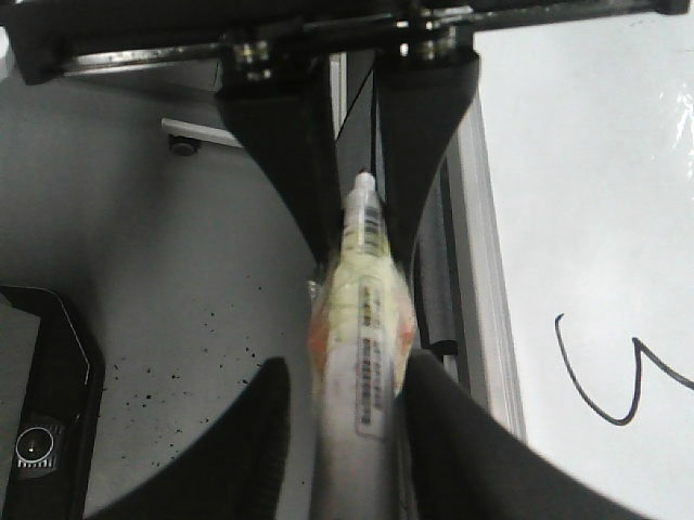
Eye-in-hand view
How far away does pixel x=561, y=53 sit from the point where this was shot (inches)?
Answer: Roughly 14.0 inches.
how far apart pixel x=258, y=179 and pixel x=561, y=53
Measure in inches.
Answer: About 37.5 inches apart.
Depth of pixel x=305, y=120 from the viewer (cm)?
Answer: Somewhere near 11.8 centimetres.
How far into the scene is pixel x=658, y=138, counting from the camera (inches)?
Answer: Pixel x=658, y=138 sits about 11.8 inches away.
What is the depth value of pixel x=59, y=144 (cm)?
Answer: Estimated at 111.9 centimetres.
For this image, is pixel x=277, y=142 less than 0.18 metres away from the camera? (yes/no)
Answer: Yes.
